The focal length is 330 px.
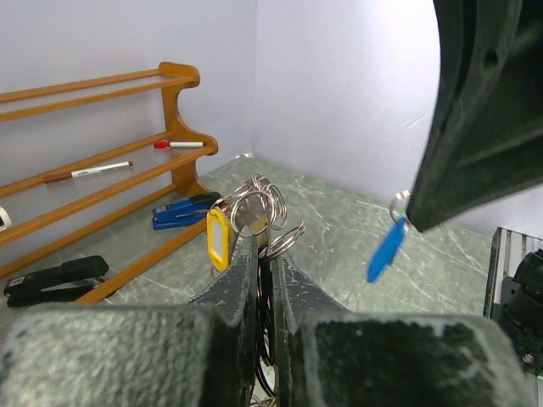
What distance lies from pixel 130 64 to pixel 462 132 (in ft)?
2.185

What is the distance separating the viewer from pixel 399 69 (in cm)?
74.9

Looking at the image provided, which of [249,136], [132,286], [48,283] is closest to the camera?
[48,283]

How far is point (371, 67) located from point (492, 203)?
16.78 inches

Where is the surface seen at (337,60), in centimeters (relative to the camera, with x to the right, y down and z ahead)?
(16.5, -36.0, 81.9)

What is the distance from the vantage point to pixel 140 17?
0.634 meters

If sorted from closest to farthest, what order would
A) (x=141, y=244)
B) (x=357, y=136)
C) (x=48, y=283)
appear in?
(x=48, y=283), (x=141, y=244), (x=357, y=136)

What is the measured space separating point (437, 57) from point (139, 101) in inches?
25.13

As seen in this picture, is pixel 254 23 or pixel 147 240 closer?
pixel 147 240

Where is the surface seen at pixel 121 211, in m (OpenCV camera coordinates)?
(-0.331, 0.013, 0.735)

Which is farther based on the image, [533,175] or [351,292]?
[351,292]

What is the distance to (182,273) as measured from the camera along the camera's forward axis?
1.978 ft

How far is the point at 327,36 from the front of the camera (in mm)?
806

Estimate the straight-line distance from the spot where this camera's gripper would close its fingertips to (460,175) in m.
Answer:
0.094

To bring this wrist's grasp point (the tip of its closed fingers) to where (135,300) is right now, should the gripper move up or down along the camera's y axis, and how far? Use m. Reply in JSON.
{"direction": "down", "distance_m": 0.137}

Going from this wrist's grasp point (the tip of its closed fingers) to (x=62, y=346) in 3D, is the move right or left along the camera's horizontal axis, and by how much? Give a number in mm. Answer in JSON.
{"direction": "left", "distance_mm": 22}

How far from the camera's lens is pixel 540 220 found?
724 mm

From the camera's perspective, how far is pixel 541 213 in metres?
0.717

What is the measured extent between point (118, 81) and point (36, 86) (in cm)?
12.8

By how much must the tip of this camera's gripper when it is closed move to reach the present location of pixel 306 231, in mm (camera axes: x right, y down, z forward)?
(77, 38, 578)

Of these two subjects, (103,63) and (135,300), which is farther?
(103,63)

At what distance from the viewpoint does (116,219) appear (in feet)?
2.363

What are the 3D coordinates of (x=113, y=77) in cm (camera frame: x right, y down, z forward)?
(-29.1, -23.7, 60.9)

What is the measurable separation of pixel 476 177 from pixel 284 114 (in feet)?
2.792

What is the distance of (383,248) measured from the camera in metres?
0.183

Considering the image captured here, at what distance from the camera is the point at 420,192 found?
6.33 inches

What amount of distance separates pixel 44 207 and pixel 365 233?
1.968 ft
